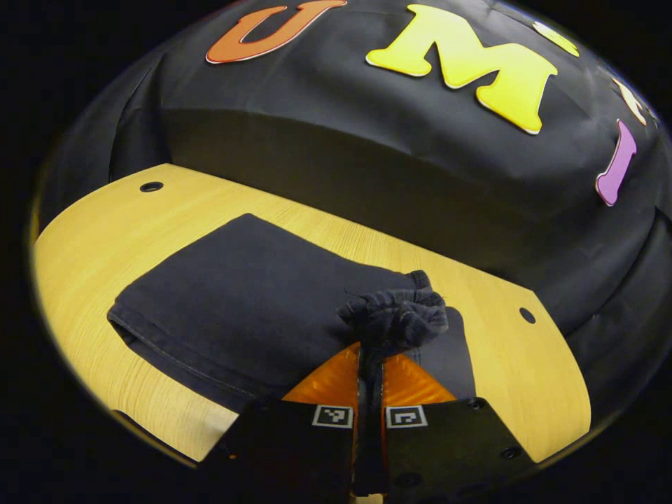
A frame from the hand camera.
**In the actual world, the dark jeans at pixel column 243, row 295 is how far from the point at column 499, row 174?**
It's about 0.424m.

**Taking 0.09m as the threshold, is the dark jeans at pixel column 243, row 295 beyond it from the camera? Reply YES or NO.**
YES

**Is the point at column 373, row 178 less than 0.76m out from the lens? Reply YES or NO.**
YES

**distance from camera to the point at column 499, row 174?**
Roughly 0.291m.

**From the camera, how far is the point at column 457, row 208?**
Around 0.347m.

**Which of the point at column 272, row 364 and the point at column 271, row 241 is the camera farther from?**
It would be the point at column 271, row 241.

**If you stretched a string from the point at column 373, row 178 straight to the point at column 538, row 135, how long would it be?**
It comes to 0.337m.

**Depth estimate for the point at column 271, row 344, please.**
Approximately 0.146m.

